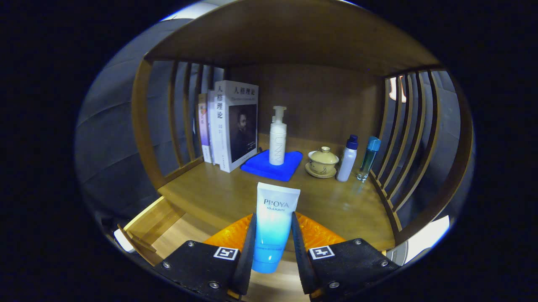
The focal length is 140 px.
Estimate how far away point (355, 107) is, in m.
0.34
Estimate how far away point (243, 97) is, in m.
0.33
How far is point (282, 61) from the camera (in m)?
0.32
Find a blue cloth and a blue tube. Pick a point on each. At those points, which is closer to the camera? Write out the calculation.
Blue cloth: at (257, 166), depth ~ 36.6 cm
Blue tube: at (271, 230), depth ~ 11.1 cm
Depths: 11.1 < 36.6
Closer: blue tube
